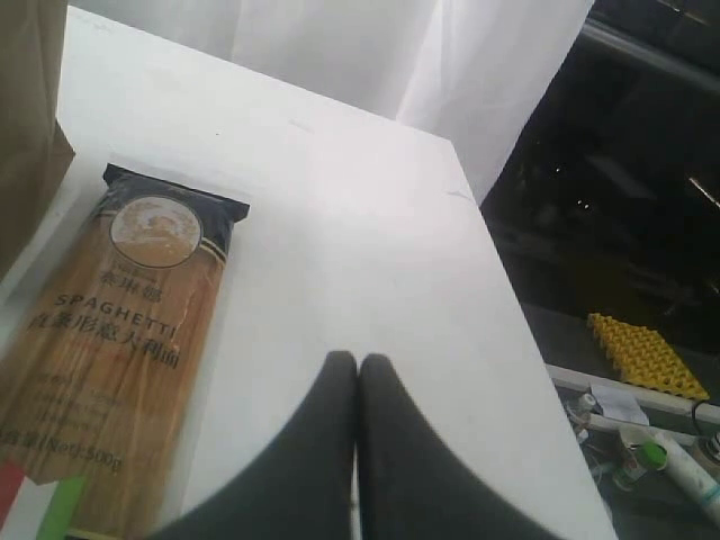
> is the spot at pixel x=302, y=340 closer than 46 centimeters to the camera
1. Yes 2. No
1
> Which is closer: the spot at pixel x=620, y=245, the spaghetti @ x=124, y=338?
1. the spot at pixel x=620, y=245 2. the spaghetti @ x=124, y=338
2
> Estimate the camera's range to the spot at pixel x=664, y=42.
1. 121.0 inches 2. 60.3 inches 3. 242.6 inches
2
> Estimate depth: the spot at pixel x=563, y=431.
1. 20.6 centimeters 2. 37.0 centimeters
2
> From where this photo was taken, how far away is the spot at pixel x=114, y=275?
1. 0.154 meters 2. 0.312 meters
2
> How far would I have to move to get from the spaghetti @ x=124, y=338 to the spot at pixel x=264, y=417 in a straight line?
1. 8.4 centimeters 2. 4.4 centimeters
1
